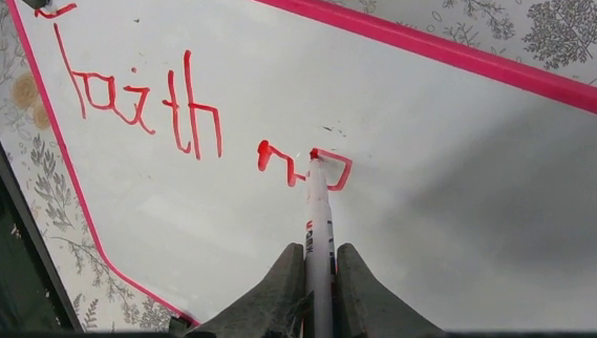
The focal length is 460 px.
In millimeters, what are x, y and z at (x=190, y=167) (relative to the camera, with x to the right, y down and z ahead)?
(-59, 0, 252)

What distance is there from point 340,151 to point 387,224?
1.55 inches

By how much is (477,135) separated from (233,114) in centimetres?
10.9

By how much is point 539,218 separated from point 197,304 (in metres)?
0.27

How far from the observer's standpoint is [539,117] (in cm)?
13.8

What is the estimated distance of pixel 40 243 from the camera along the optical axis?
475 mm

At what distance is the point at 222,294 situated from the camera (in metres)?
0.32

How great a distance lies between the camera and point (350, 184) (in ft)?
0.64

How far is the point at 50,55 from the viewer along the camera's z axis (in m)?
0.26

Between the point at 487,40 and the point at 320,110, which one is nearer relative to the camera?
the point at 320,110

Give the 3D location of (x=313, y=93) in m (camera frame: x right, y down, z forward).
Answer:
(0.006, -0.029, 0.182)

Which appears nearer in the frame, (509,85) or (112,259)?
(509,85)

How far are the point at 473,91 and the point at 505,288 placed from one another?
0.287 ft

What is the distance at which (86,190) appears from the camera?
0.33m

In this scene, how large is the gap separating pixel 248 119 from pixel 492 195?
4.30 inches

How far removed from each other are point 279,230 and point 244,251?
40 millimetres

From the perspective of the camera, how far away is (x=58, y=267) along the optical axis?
0.45m

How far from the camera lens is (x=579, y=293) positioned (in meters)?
0.16

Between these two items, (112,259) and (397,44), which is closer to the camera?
(397,44)

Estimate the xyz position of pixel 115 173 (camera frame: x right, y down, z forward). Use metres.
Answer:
(-0.117, 0.003, 0.298)

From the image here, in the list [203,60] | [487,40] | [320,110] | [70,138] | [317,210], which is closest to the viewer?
[317,210]

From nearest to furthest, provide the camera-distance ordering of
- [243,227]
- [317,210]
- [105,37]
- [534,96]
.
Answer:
[534,96] → [317,210] → [105,37] → [243,227]

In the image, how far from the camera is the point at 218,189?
0.817ft
